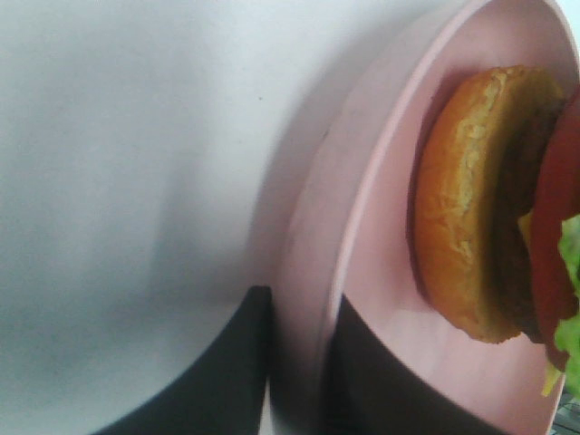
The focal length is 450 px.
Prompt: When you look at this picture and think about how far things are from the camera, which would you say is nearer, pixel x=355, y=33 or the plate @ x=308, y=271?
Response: The plate @ x=308, y=271 is nearer.

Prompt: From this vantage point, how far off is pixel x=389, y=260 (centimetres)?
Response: About 14.2 centimetres from the camera.

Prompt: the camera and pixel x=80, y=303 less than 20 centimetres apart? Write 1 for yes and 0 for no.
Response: 1

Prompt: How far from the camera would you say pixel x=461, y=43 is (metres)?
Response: 0.139 metres.

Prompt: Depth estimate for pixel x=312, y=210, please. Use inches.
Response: Somewhere near 3.8 inches.

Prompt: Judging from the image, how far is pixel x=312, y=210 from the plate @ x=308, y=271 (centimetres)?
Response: Looks like 1.3 centimetres.

